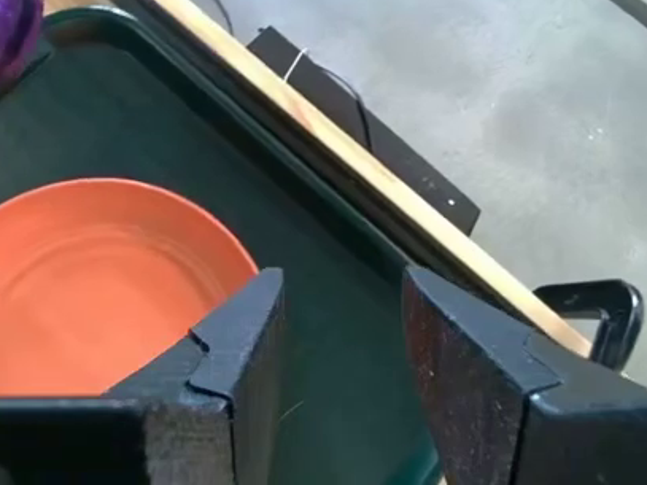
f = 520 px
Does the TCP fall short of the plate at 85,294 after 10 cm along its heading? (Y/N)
Y
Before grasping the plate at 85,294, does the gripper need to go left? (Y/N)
Y
